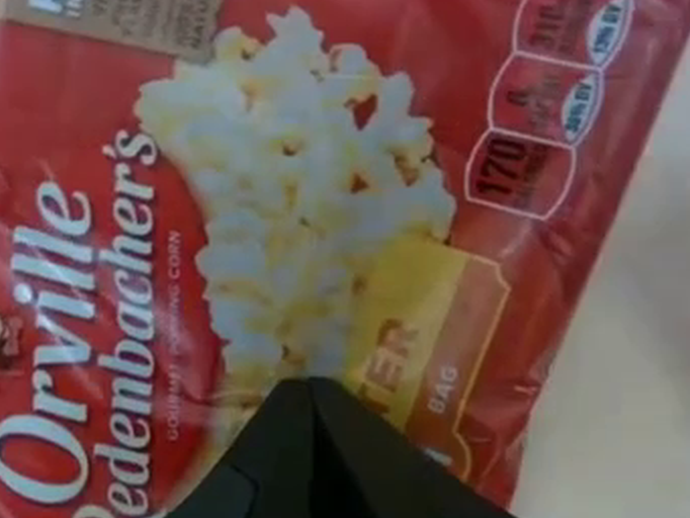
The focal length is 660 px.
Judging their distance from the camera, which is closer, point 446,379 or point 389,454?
point 389,454

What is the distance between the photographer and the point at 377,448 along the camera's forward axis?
79 mm

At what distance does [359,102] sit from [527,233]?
3.0cm

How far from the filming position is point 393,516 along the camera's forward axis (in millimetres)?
64

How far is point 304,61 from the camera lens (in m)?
0.10

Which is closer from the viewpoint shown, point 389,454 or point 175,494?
point 389,454

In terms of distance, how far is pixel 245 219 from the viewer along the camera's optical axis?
0.10m

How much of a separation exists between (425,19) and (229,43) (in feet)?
0.09

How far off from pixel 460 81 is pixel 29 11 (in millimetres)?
62

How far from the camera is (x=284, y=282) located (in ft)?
0.32

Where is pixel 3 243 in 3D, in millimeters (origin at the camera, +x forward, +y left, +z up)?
(93, 52, 2)

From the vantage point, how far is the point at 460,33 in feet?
0.32

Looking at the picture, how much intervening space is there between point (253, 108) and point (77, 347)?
0.04 meters

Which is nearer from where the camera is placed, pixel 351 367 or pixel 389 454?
pixel 389 454

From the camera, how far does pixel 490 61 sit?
9.6 cm

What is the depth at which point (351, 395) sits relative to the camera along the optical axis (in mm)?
100

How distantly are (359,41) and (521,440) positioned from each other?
0.06 m

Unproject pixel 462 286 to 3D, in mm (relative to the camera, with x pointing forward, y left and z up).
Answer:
(100, -17, -4)

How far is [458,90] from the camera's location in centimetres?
9.7

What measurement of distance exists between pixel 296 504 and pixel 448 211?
0.165 ft

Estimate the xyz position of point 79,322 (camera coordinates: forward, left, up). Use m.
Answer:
(0.096, 0.040, -0.010)
